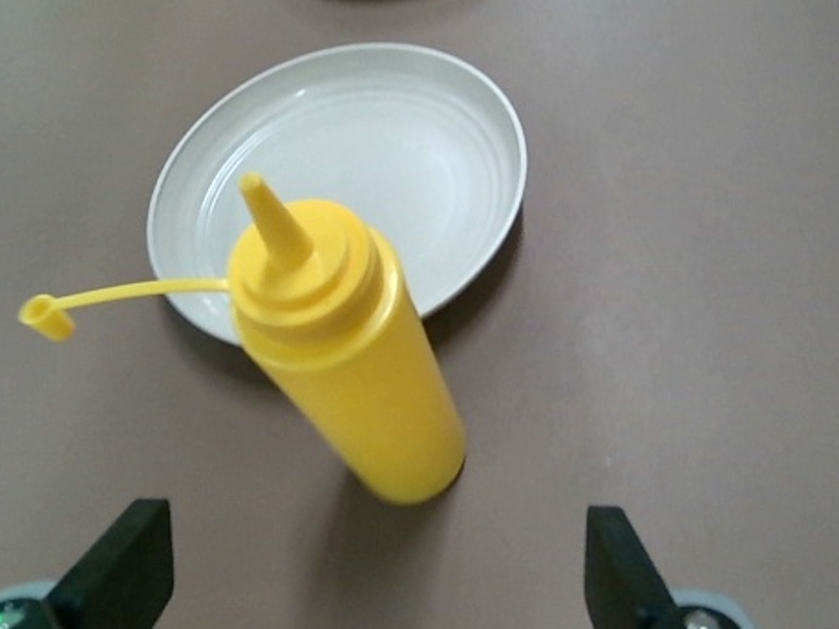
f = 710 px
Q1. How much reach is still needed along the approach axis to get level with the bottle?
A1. About 2 cm.

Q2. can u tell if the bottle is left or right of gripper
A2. Left.

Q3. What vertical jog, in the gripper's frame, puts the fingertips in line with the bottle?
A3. 4 cm up.

